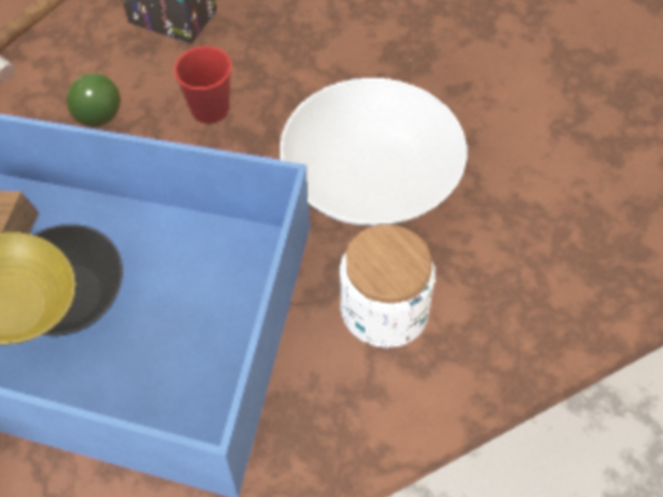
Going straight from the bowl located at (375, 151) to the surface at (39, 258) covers forty centimetres.
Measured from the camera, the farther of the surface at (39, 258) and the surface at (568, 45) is the surface at (568, 45).
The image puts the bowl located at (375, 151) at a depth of one hundred seven centimetres.
